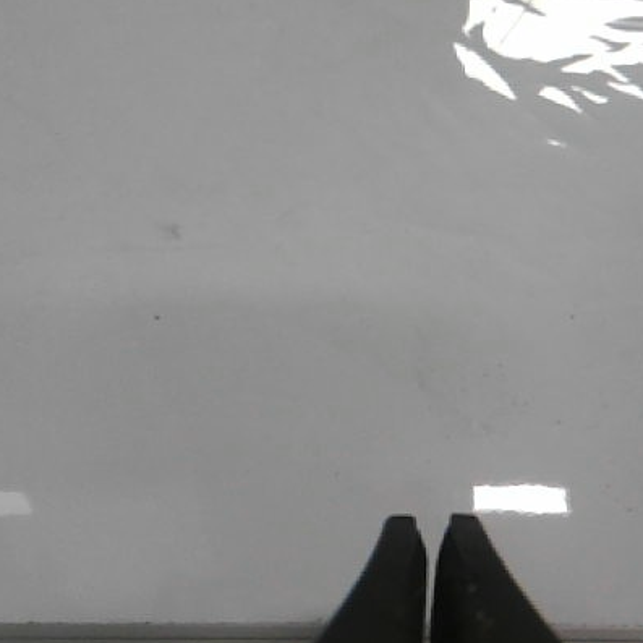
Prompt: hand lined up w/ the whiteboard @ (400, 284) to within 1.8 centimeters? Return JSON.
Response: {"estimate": false}

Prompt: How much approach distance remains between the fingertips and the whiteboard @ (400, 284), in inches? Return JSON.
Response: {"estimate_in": 2.1}

